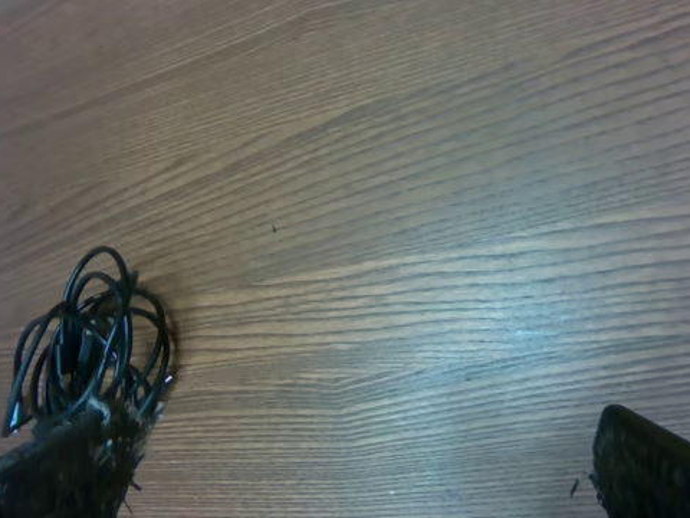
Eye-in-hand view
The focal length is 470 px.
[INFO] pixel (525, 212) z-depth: 11 in.
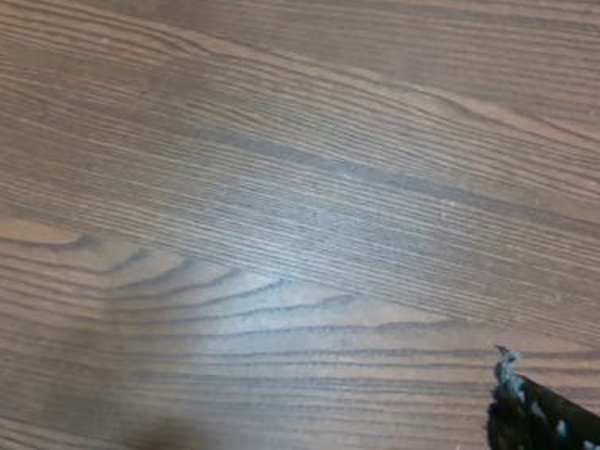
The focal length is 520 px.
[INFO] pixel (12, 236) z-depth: 13 in.
